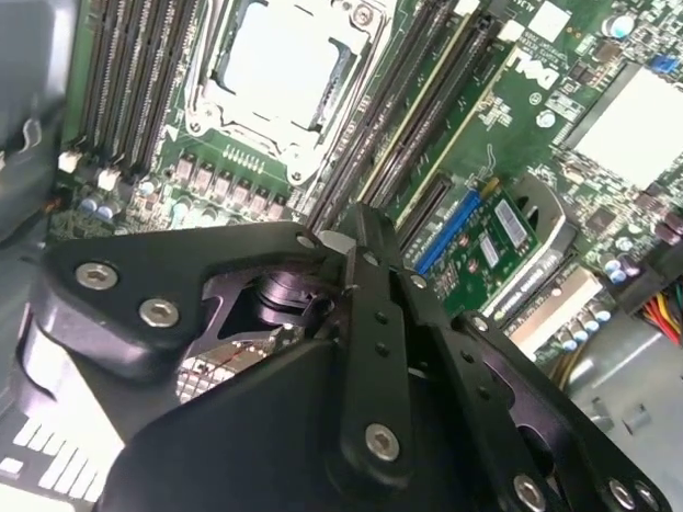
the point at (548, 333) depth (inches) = 10
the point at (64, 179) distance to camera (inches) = 9
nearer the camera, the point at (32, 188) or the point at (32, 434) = point at (32, 434)
